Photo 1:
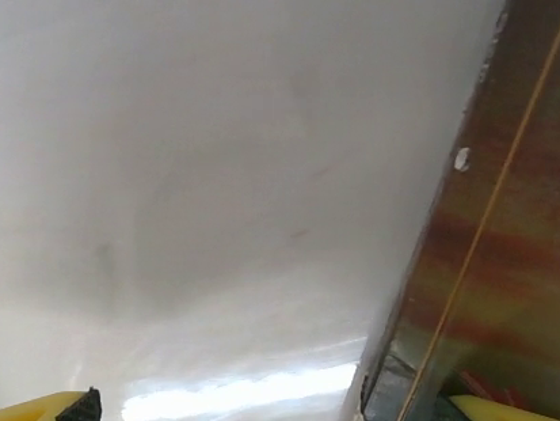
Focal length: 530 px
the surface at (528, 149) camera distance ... 7.9 cm
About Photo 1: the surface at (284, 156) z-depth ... 9.0 cm
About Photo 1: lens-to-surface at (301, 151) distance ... 8.9 cm
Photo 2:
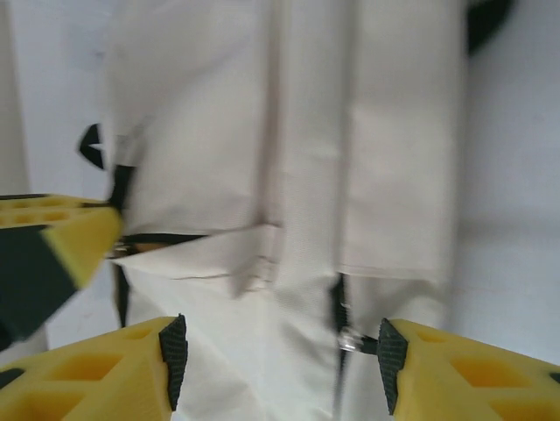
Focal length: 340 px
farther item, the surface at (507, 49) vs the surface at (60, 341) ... The surface at (60, 341)
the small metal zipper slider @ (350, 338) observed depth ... 16.5 cm
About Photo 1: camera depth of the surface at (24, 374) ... 11.3 cm
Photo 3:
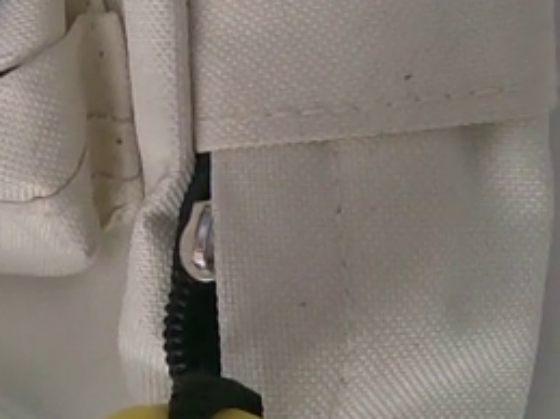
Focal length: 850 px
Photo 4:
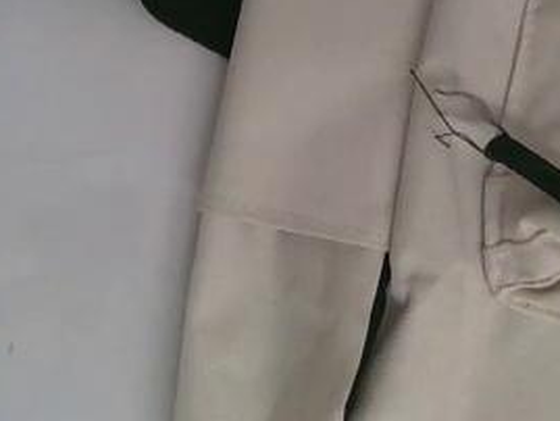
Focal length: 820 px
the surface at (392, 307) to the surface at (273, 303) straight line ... 3.3 cm
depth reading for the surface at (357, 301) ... 23.1 cm
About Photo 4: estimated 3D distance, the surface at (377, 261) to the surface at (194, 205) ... 5.7 cm
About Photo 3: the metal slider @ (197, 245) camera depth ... 12.6 cm
